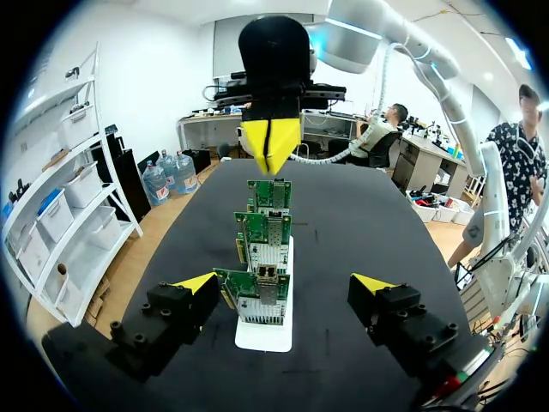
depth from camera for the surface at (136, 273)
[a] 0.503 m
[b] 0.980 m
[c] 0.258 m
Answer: [b] 0.980 m
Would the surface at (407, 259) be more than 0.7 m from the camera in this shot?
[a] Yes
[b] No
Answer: [b] No
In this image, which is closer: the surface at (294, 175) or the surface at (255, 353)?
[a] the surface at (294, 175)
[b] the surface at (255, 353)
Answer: [b] the surface at (255, 353)
